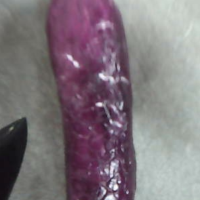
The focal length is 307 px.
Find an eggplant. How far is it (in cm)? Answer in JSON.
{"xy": [97, 119], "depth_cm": 13.9}
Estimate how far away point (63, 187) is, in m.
0.17
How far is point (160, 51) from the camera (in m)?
0.18
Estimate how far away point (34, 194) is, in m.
0.17
